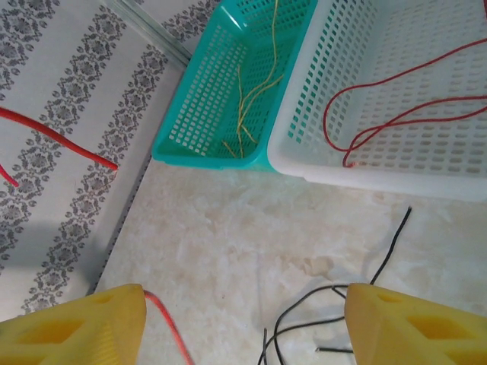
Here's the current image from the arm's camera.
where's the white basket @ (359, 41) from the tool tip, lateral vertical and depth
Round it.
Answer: right by 6in, up by 3in, forward by 15in
